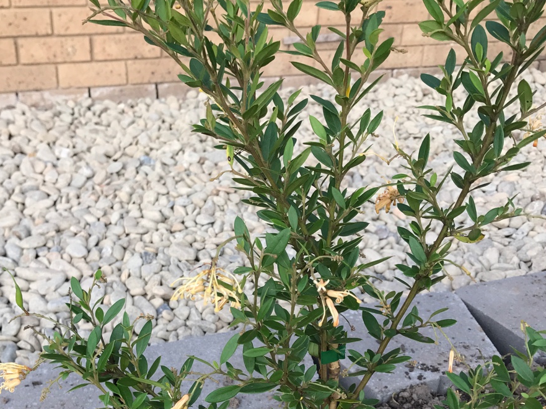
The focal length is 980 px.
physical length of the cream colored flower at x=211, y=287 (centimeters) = 4.8
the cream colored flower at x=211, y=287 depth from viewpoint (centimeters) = 65.9
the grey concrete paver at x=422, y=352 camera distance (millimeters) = 1108
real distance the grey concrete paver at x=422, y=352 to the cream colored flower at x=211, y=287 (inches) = 20.2
